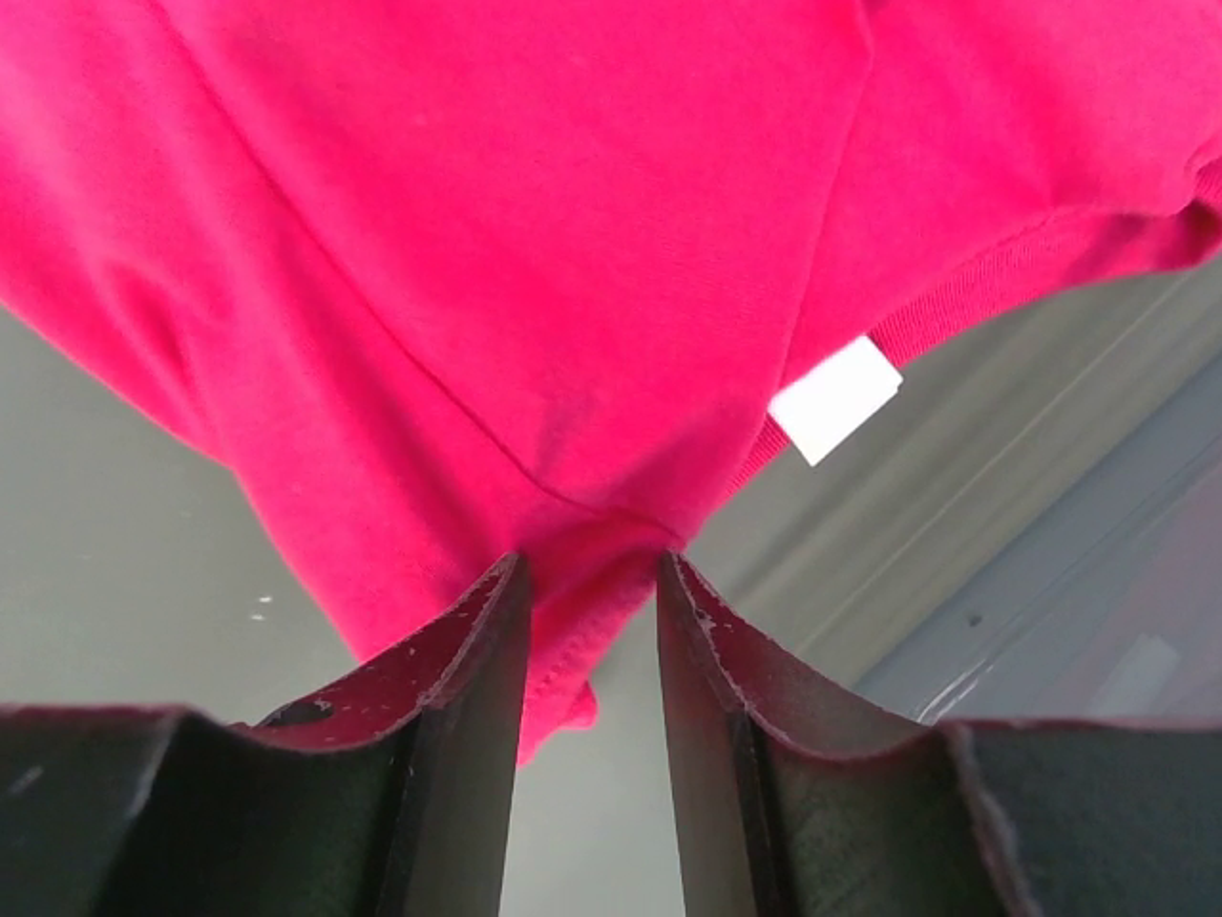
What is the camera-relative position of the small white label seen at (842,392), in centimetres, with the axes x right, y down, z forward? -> (4.9, -1.5, 15.9)
